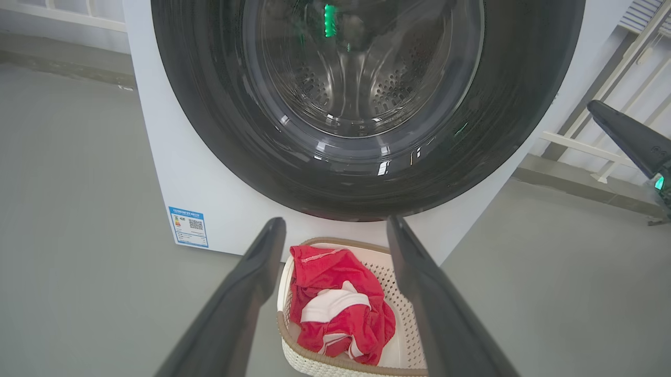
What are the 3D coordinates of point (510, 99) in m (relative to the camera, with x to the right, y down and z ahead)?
(0.220, -0.132, 0.323)

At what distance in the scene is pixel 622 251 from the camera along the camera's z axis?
1077 mm

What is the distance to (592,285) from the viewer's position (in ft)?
2.798

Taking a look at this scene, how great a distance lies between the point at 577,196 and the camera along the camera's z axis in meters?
1.423

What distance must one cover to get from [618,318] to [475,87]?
3.168 ft

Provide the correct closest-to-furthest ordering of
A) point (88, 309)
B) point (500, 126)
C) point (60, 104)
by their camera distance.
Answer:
point (500, 126)
point (88, 309)
point (60, 104)

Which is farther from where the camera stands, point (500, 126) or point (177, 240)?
point (177, 240)

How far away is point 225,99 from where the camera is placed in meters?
0.348

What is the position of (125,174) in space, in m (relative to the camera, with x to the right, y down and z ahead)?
(-0.643, -0.083, 0.738)

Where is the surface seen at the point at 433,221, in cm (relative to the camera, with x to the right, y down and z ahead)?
(18.8, 3.9, 50.9)

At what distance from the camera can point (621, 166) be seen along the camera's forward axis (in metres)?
1.481

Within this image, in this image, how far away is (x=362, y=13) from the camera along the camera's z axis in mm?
322

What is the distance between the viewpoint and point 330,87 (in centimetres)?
39.5

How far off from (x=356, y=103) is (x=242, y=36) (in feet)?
0.602

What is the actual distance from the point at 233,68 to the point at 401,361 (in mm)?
598

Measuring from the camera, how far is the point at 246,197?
485mm

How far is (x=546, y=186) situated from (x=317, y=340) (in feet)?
5.181

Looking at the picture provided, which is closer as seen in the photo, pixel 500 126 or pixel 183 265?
pixel 500 126

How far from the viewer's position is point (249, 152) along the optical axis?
0.386 m

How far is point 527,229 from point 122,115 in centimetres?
169.6

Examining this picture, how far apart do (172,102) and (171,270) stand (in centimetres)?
37.3

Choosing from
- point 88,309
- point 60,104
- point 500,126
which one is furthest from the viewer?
point 60,104
